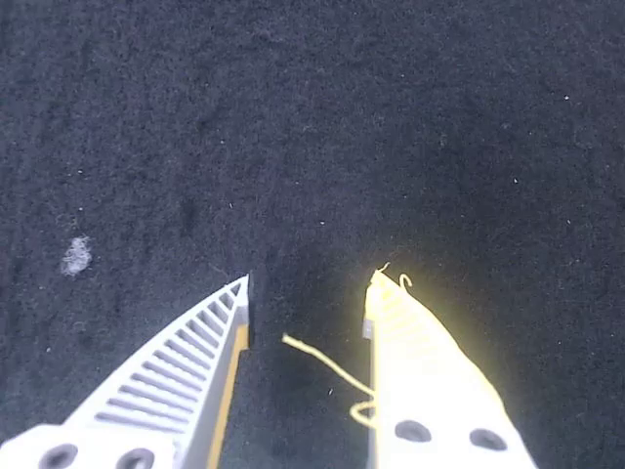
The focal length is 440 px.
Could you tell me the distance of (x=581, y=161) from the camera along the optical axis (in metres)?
0.186

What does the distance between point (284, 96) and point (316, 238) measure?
0.191 ft

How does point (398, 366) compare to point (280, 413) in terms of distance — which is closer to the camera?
point (398, 366)

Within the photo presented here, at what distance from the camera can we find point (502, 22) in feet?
0.641

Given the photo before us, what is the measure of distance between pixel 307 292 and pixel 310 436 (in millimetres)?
49

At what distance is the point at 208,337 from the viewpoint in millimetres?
107

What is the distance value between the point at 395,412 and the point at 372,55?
0.484ft

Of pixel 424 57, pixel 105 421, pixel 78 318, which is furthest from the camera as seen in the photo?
pixel 424 57

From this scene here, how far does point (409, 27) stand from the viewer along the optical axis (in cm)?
18.9

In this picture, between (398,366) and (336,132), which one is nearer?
(398,366)

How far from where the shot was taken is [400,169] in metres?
0.175

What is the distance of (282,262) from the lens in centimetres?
16.3

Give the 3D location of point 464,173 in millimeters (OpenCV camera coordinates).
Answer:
(66, -22, 178)

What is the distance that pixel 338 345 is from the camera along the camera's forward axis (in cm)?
15.9

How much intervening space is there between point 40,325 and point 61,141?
66 mm

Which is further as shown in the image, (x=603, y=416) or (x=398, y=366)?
(x=603, y=416)

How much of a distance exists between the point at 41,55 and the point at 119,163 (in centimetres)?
5.3

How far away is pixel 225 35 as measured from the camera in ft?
0.584

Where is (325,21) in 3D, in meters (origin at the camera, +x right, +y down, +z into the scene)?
(0.010, -0.086, 0.185)

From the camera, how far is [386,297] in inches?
4.81

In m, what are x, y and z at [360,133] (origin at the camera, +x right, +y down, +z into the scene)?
(0.024, -0.038, 0.176)

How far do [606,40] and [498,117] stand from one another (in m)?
0.071

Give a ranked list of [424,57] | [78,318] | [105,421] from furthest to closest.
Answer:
[424,57] > [78,318] > [105,421]
